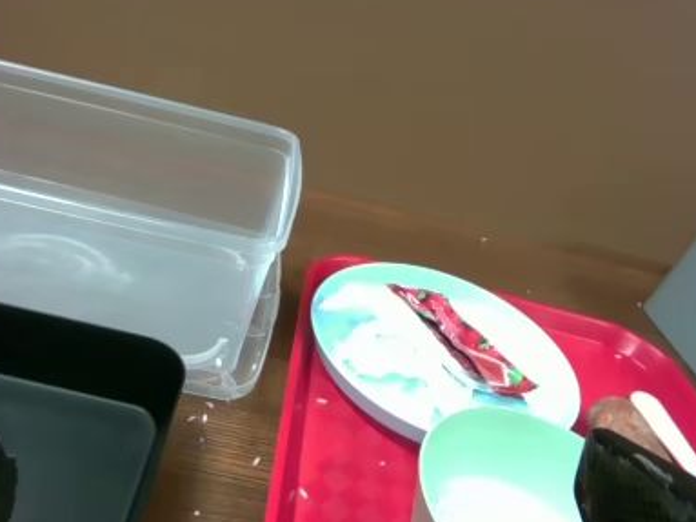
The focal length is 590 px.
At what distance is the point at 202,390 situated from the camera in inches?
13.08

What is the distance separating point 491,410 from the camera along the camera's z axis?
0.31m

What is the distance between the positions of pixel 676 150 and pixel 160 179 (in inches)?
20.08

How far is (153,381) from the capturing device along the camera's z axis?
0.988ft

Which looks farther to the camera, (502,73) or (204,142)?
(502,73)

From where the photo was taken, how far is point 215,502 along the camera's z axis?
0.28 metres

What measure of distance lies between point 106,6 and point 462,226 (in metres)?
0.42

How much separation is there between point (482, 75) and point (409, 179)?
0.12 m

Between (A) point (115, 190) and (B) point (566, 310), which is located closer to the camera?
(A) point (115, 190)

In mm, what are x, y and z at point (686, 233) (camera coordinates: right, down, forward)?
(365, -30, 670)

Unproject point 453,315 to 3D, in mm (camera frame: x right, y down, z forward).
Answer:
(75, 40, 439)

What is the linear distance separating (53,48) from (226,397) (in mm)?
419

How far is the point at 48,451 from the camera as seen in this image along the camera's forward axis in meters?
0.27

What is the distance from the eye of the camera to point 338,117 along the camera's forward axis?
593 mm

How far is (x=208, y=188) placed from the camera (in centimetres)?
45.8

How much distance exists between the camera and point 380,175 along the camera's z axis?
62.4 centimetres

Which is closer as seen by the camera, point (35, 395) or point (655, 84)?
point (35, 395)
